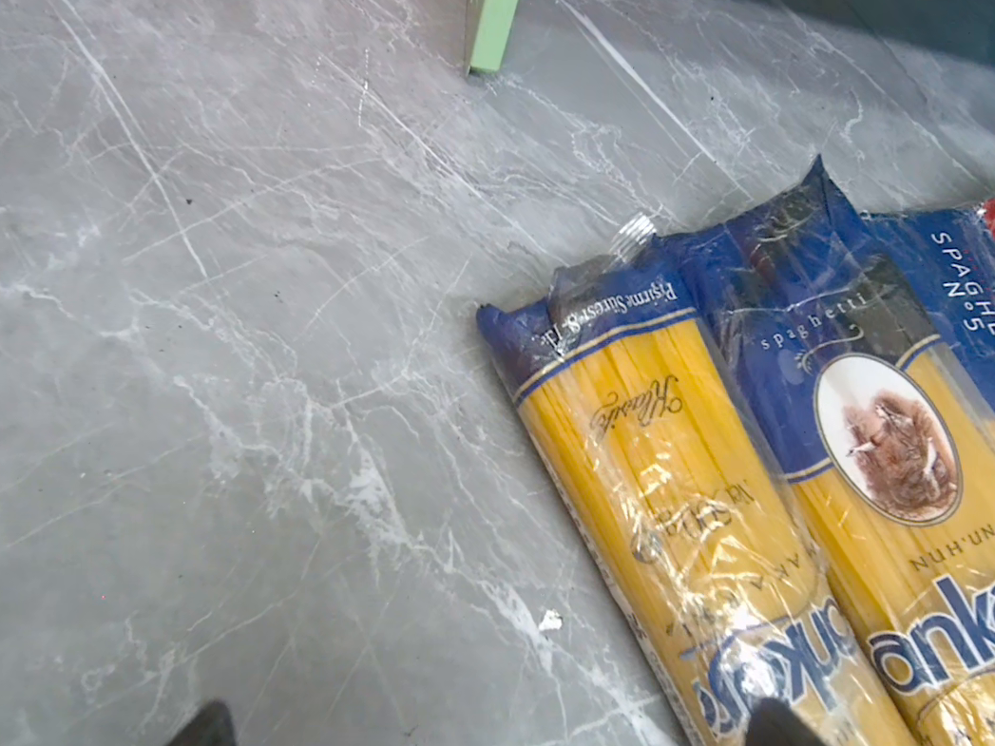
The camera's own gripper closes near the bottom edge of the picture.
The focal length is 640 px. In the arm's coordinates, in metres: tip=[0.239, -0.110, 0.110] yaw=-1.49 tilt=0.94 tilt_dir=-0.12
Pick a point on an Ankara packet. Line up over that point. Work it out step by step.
Ankara packet: pixel (673, 506)
Going straight down, the gripper lands at: (394, 724)
Gap right in the picture ~ 0.076 m
Gap up in the picture ~ 0.054 m
Picture right, in the arm's axes = (cos(yaw), sin(yaw)) = (cos(-1.49), sin(-1.49)) = (0.081, -0.997)
Picture up, in the arm's axes = (-sin(yaw), cos(yaw)) = (0.997, 0.081)
Move = gap right * picture right + gap up * picture up = 0.076 * (0.081, -0.997) + 0.054 * (0.997, 0.081) = (0.060, -0.071) m
New position = tip + move = (0.239, -0.110) + (0.060, -0.071) = (0.299, -0.181) m
Length of the move = sqrt(0.060**2 + (-0.071)**2) = 0.093 m
Lined up before moving (within 0.02 m)? 0.093 >= 0.02, so no
